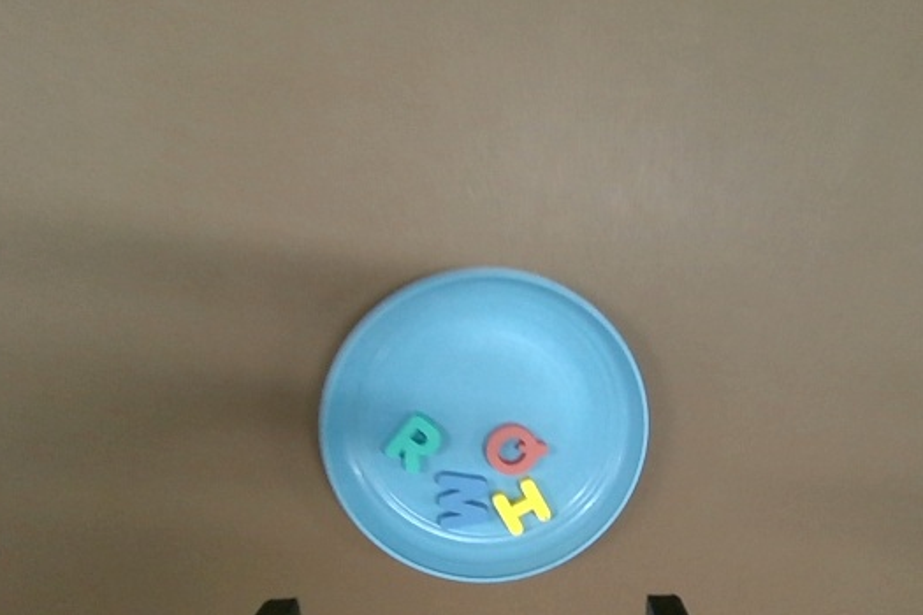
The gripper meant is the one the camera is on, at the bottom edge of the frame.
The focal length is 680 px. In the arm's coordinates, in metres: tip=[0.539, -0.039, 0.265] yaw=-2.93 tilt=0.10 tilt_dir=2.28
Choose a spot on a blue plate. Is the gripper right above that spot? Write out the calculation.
Blue plate: at (486, 406)
Where the gripper would land: (475, 372)
Offset right in the image ≈ 0.006 m
Offset up in the image ≈ -0.023 m
Image right, in the arm's axes = (cos(yaw), sin(yaw)) = (cos(-2.93), sin(-2.93)) = (-0.978, -0.210)
Image up, in the arm's axes = (-sin(yaw), cos(yaw)) = (0.210, -0.978)
Move = offset right × image right + offset up × image up = 0.006 × (-0.978, -0.210) + (-0.023) × (0.210, -0.978) = (-0.011, 0.021) m
Goal = tip + move = (0.539, -0.039) + (-0.011, 0.021) = (0.528, -0.018) m
Distance to move = √((-0.011)² + 0.021²) = 0.024 m
Lined up (within 0.02 m)? 0.024 ≥ 0.02, so no
